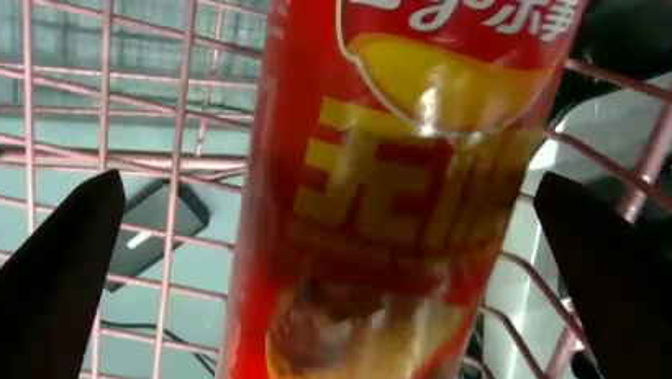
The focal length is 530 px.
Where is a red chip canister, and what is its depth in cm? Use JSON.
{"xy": [408, 204], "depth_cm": 10.4}
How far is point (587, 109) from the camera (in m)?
0.560
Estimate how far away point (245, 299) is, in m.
0.133
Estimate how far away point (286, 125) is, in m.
0.110
